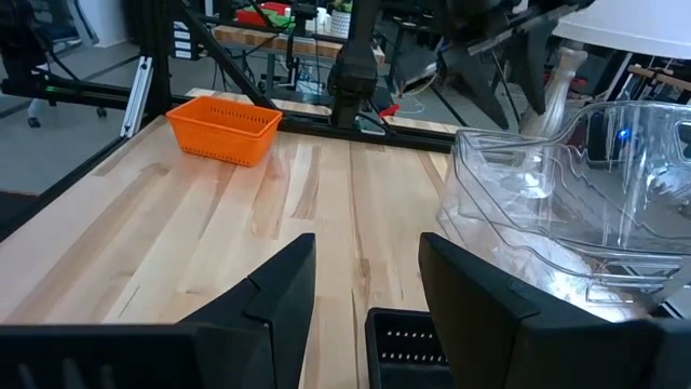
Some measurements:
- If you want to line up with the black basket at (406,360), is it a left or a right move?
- right
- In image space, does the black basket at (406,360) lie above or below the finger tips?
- below
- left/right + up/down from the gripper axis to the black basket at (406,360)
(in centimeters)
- right: 4.1 cm, down: 17.7 cm
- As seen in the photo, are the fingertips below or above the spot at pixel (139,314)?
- above
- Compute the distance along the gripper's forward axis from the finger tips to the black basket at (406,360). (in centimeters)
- 12.8 cm
